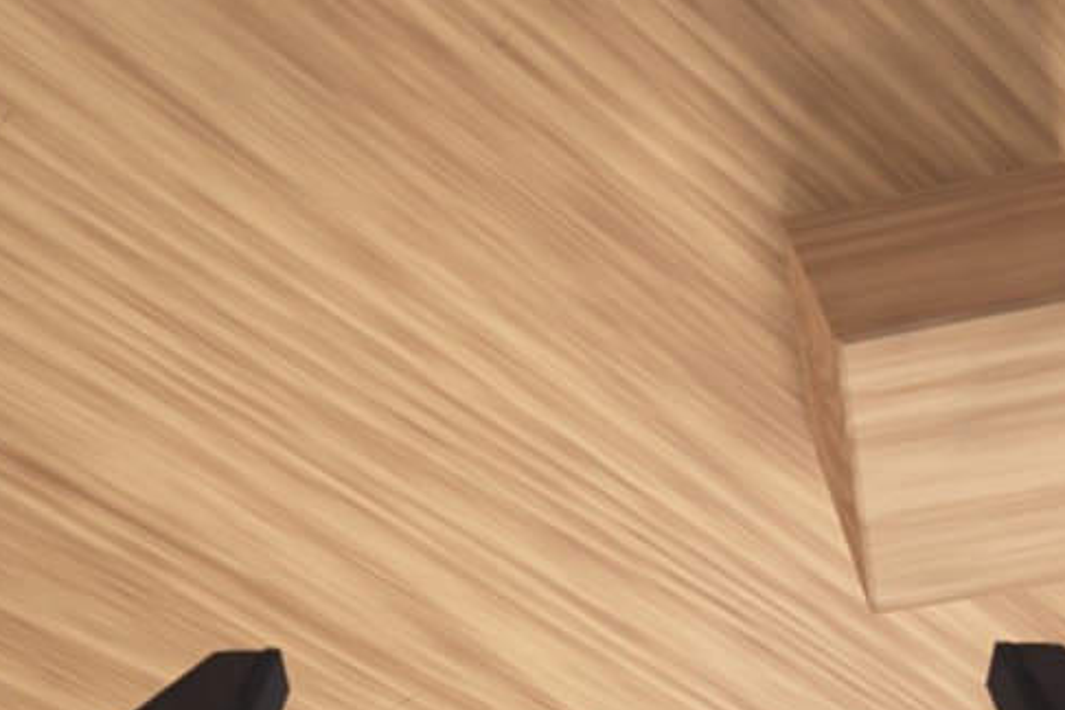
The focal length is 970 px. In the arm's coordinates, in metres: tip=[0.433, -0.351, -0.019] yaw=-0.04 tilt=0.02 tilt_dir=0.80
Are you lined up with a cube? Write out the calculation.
Cube: at (1004, 384)
Spot straight below the gripper: (626, 367)
Gap right in the picture ≈ 0.046 m
Gap up in the picture ≈ 0.021 m
Picture right, in the arm's axes = (cos(yaw), sin(yaw)) = (cos(-0.04), sin(-0.04)) = (0.999, -0.040)
Picture up, in the arm's axes = (-sin(yaw), cos(yaw)) = (0.040, 0.999)
Move = gap right × picture right + gap up × picture up = 0.046 × (0.999, -0.040) + 0.021 × (0.040, 0.999) = (0.047, 0.019) m
New position = tip + move = (0.433, -0.351) + (0.047, 0.019) = (0.480, -0.332) m
Length of the move = √(0.047² + 0.019²) = 0.051 m
Lined up (within 0.02 m)? 0.051 ≥ 0.02, so no
